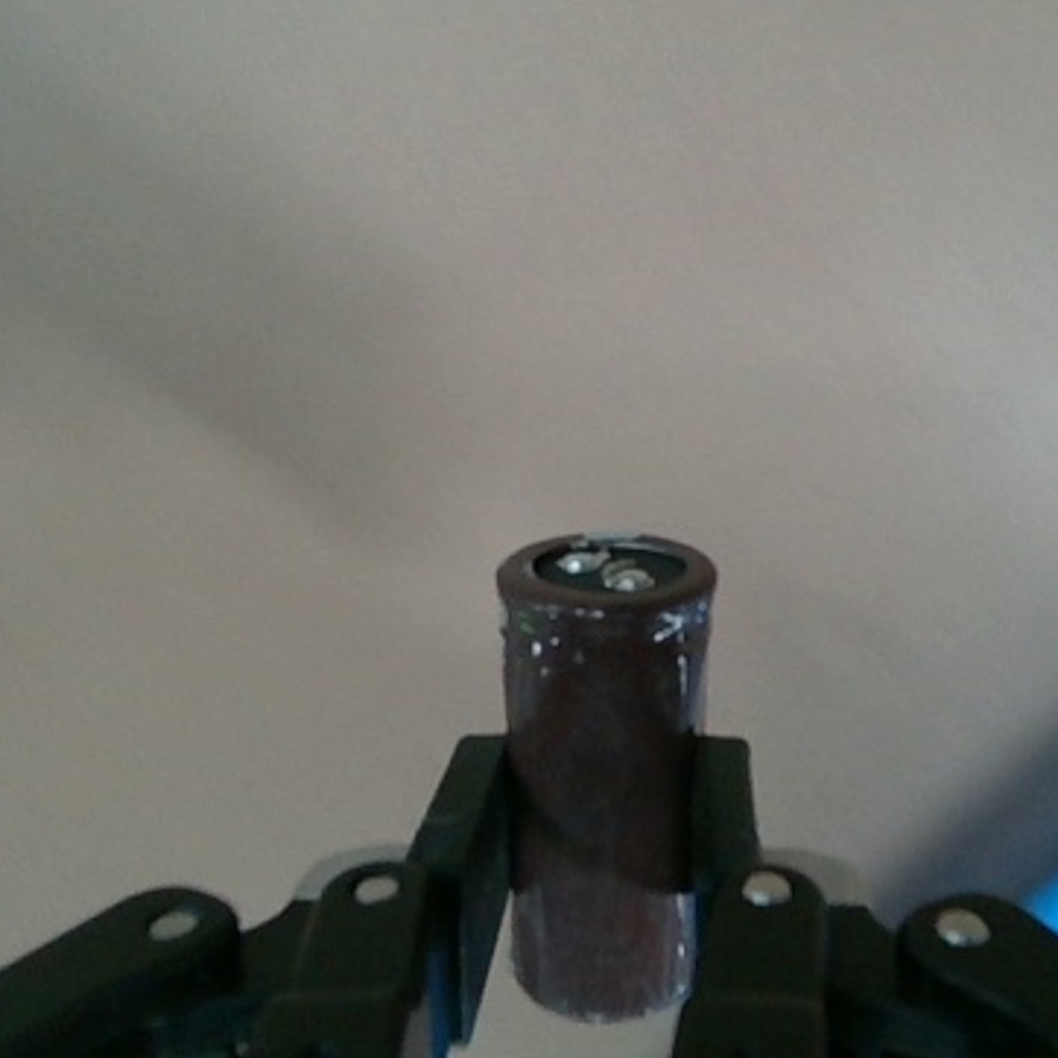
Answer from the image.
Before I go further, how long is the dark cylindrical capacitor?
The length of the dark cylindrical capacitor is about 6.6 centimeters.
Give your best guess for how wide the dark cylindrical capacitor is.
The dark cylindrical capacitor is approximately 2.3 centimeters in width.
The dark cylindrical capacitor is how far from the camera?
The range from the camera to the dark cylindrical capacitor is 14.5 centimeters.
